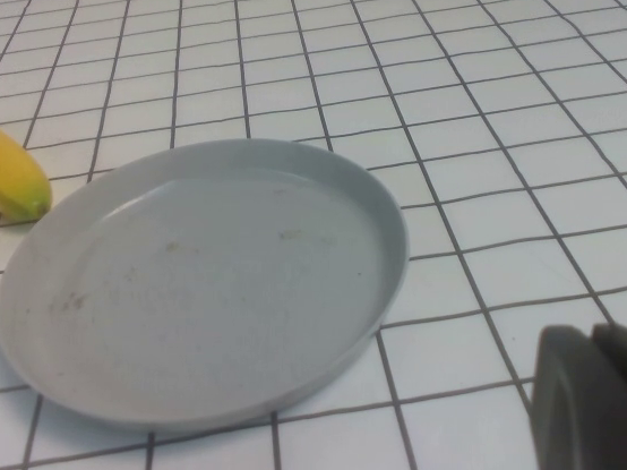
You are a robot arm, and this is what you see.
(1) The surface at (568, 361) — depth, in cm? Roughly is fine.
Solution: Depth: 10 cm.
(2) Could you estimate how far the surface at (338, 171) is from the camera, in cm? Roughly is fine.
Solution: Roughly 38 cm.
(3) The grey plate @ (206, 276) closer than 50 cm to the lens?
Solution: Yes.
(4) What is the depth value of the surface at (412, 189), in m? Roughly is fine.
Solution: The depth is 0.39 m.
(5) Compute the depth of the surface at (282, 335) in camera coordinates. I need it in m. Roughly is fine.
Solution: Its depth is about 0.31 m.
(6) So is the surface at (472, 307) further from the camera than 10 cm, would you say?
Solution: Yes.
